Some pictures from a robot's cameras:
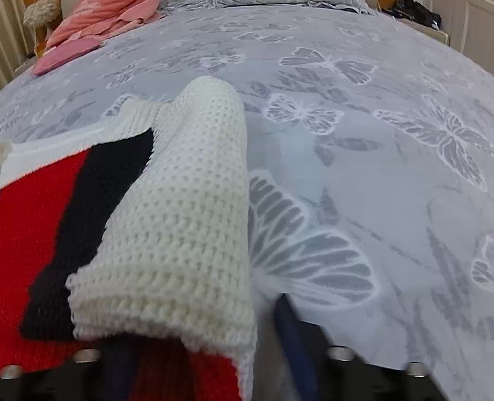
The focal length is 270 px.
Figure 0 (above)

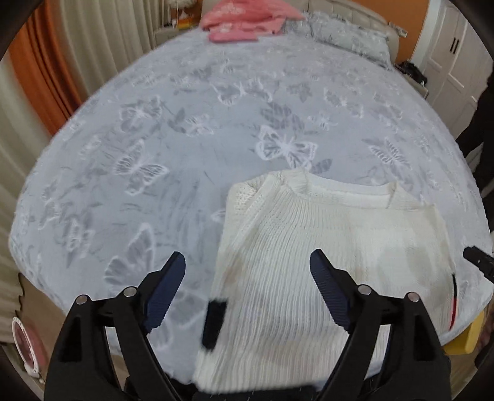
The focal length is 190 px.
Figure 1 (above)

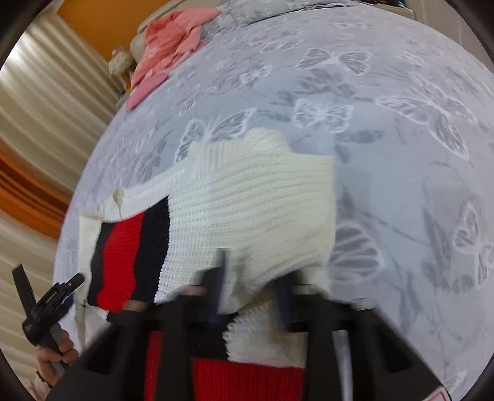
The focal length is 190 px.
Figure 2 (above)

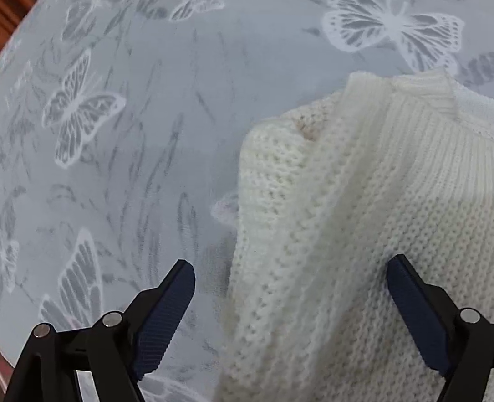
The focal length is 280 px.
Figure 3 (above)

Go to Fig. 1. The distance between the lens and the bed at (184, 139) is 318 mm.
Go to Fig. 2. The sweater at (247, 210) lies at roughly 134 mm from the camera.
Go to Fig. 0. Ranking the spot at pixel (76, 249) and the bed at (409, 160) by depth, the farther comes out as the bed at (409, 160).
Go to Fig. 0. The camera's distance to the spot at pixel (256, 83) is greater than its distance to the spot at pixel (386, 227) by 142 mm.
